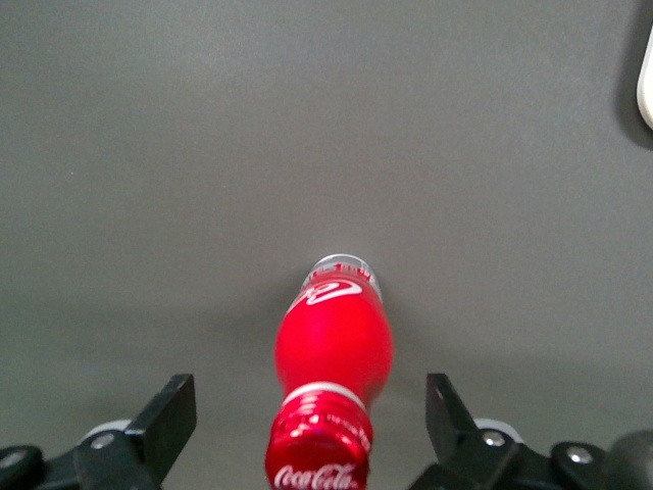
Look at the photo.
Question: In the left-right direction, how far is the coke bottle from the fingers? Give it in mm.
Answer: right 11

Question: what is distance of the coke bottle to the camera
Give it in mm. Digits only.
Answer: 138

